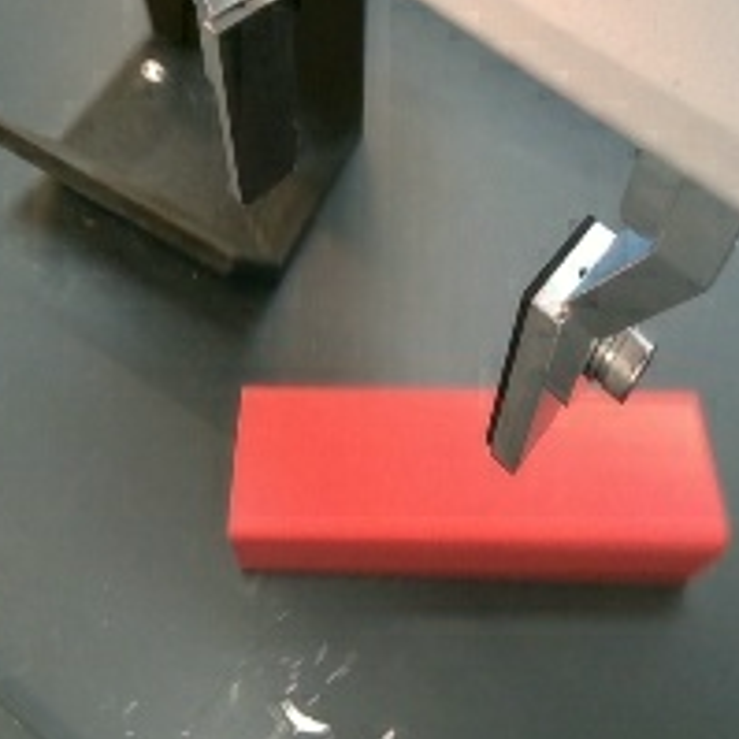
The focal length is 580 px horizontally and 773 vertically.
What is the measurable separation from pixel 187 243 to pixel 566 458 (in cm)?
13.9

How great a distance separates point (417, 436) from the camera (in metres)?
0.185

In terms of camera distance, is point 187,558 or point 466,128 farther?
point 466,128

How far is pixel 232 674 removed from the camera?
0.583ft

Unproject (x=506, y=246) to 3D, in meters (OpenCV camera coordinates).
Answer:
(0.059, -0.039, 0.254)

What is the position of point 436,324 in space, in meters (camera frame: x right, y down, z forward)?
(0.027, -0.013, 0.236)

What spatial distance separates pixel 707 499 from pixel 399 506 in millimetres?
95

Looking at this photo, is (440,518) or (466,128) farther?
(466,128)

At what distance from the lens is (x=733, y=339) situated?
237mm

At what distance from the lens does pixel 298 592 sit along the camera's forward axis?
189 millimetres

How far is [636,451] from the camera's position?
18.6 centimetres

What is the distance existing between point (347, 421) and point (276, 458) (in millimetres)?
24

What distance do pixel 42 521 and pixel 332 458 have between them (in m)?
0.105

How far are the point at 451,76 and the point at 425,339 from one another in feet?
0.408

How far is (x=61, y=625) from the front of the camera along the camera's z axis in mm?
181

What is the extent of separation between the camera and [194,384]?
8.67 inches

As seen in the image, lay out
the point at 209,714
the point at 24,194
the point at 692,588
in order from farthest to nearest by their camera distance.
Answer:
the point at 24,194
the point at 692,588
the point at 209,714

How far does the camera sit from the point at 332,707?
175 millimetres

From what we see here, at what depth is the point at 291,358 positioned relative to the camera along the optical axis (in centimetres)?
22.7

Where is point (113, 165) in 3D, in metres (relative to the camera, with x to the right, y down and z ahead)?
(-0.115, -0.069, 0.257)

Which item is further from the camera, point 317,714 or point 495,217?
point 495,217

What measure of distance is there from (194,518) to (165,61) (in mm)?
182

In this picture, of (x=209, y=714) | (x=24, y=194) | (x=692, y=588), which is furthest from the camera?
(x=24, y=194)
